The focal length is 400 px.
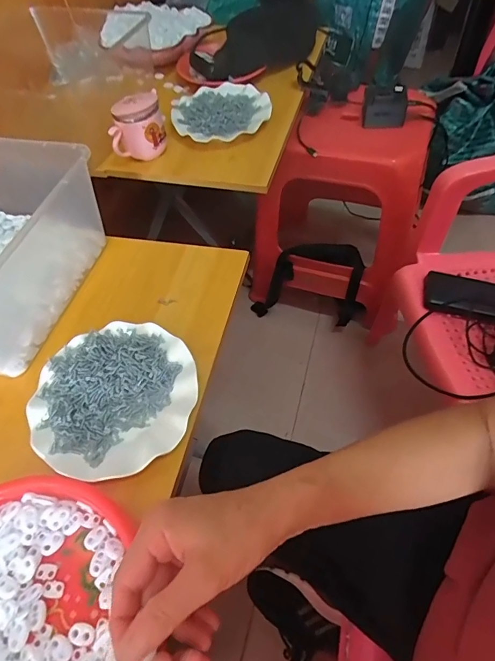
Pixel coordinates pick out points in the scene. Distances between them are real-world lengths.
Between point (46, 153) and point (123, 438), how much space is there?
1.244 feet

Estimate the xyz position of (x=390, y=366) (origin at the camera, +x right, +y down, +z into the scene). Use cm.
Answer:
(32.0, 8.1, 90.6)

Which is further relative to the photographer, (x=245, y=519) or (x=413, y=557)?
(x=413, y=557)

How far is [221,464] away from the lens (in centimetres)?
49.0

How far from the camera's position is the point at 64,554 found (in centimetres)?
38.1

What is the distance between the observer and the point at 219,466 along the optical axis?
1.603 feet

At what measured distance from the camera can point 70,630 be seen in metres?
0.342

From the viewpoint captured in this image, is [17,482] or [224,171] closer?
[17,482]

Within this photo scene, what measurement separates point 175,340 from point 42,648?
30.1 cm

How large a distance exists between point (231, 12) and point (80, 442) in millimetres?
1217

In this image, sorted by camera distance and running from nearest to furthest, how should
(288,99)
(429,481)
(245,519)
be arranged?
(245,519) < (429,481) < (288,99)

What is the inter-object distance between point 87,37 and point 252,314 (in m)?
0.719

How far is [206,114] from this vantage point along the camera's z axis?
2.421 feet

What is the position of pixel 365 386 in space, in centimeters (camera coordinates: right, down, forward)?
(26.7, 12.7, 91.3)

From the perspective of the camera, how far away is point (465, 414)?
1.109ft

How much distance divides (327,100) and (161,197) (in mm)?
424

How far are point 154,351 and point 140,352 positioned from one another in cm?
1.7

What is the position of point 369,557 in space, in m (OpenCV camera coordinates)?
(0.131, 0.245, 0.437)

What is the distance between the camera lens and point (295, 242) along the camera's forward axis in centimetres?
121.9

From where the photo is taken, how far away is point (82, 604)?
0.358 metres

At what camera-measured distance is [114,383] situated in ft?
1.501

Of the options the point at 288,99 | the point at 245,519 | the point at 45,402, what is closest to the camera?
the point at 245,519
